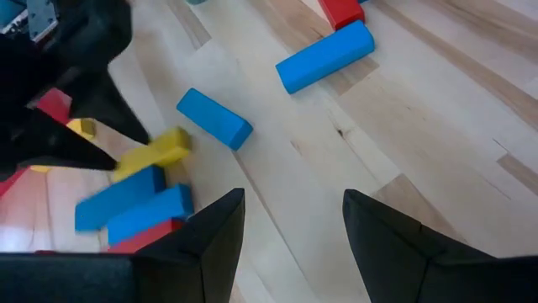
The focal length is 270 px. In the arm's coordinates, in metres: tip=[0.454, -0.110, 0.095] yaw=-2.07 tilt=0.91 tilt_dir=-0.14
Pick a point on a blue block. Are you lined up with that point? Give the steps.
Blue block: at (214, 118)
Where the gripper would land if lowered straight down: (340, 236)
Offset right in the picture ≈ -0.085 m
Offset up in the picture ≈ 0.098 m
Picture right, in the arm's axes = (cos(yaw), sin(yaw)) = (cos(-2.07), sin(-2.07)) = (-0.479, -0.878)
Picture up, in the arm's axes = (-sin(yaw), cos(yaw)) = (0.878, -0.479)
Move = offset right · picture right + offset up · picture up = -0.085 · (-0.479, -0.878) + 0.098 · (0.878, -0.479) = (0.127, 0.028) m
Target = tip + move = (0.454, -0.110) + (0.127, 0.028) = (0.581, -0.082) m
Length of the move = √(0.127² + 0.028²) = 0.130 m
Lined up (within 0.02 m)? 0.130 ≥ 0.02, so no
